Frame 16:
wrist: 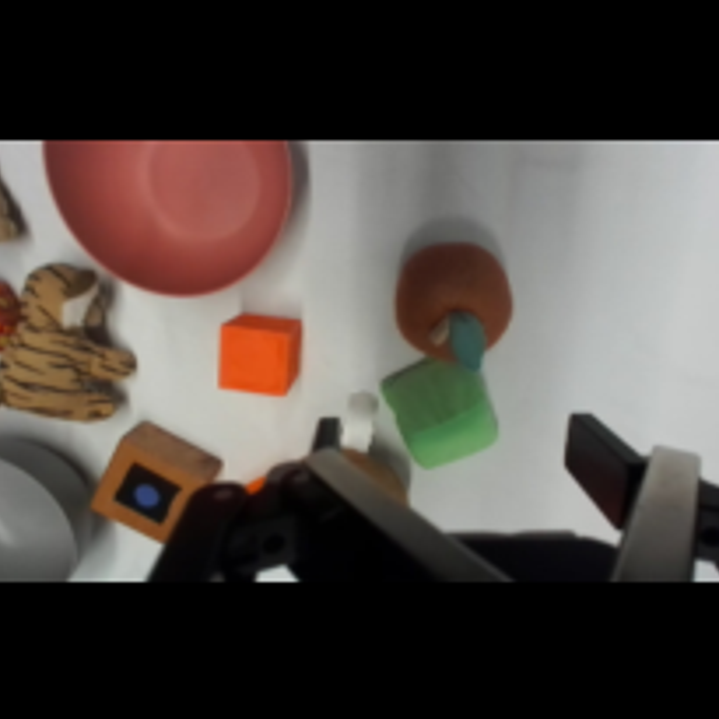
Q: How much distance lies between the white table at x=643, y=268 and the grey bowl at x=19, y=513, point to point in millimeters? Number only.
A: 659
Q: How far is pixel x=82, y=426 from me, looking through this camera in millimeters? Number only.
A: 429
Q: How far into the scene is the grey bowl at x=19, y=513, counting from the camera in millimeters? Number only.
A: 459
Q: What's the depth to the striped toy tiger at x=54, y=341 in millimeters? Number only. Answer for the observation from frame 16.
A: 345
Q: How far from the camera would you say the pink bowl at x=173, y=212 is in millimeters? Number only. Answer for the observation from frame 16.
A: 362
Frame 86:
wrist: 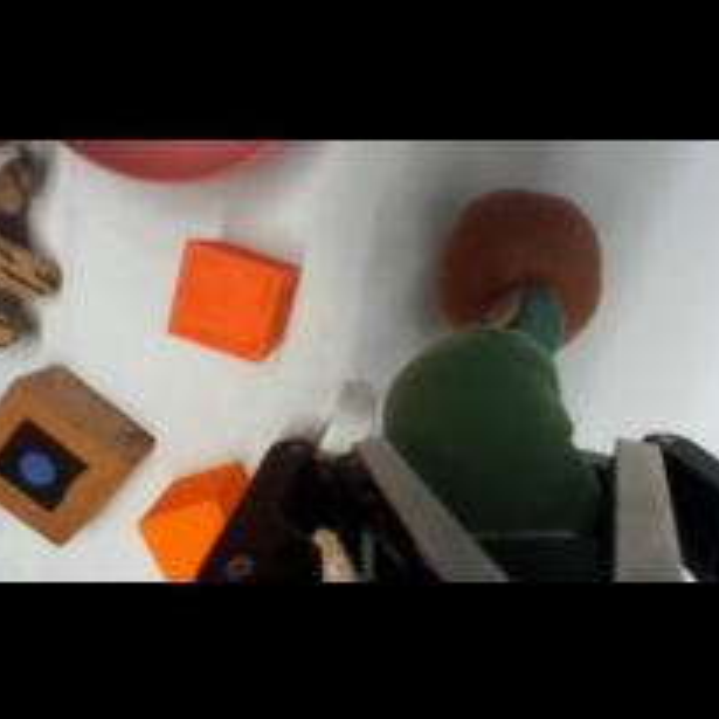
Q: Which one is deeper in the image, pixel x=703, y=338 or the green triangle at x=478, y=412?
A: pixel x=703, y=338
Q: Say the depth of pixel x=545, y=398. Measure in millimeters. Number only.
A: 118
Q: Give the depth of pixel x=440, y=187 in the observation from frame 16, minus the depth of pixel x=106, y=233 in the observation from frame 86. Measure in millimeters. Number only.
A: 67
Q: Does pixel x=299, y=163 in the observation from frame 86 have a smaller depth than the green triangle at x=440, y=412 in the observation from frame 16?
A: yes
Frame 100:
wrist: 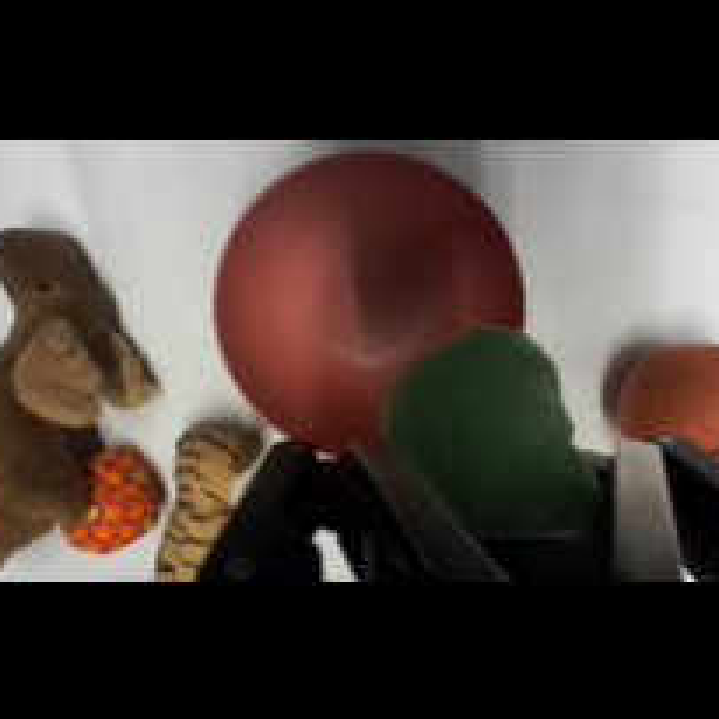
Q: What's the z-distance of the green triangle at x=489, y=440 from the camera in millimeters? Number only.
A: 112
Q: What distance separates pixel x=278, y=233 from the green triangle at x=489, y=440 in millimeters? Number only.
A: 194
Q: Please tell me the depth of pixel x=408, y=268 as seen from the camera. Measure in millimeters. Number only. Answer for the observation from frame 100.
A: 287
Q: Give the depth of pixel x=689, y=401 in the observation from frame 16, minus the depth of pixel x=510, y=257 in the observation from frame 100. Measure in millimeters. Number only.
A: 149
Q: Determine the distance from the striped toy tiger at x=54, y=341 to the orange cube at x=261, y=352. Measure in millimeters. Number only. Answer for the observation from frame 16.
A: 164
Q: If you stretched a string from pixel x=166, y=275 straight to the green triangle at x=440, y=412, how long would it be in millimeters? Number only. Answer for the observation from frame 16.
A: 250
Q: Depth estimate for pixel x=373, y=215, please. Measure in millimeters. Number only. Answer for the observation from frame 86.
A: 272
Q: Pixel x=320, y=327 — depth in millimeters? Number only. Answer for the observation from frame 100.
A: 297
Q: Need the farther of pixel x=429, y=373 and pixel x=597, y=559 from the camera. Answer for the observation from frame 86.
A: pixel x=429, y=373
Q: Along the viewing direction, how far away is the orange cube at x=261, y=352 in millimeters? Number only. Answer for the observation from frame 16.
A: 344
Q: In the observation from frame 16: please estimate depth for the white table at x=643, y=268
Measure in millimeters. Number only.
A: 355
